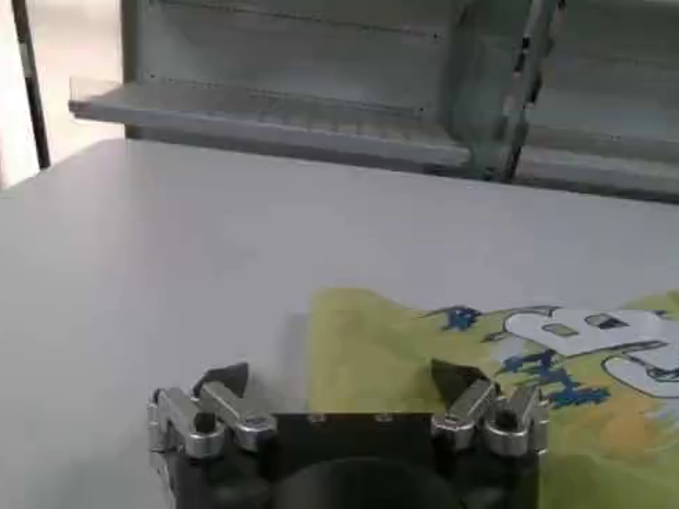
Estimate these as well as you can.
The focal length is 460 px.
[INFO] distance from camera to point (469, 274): 36 cm.
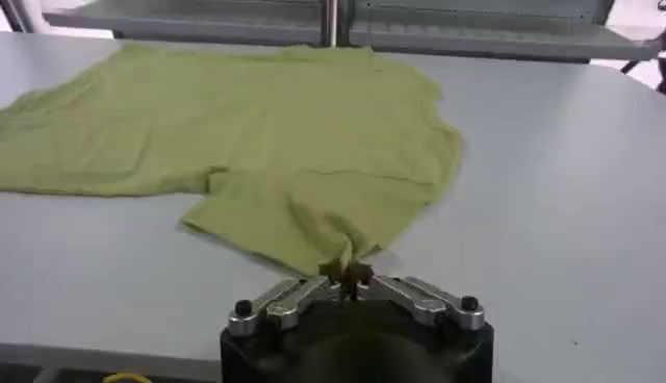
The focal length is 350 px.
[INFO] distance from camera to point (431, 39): 104 cm.
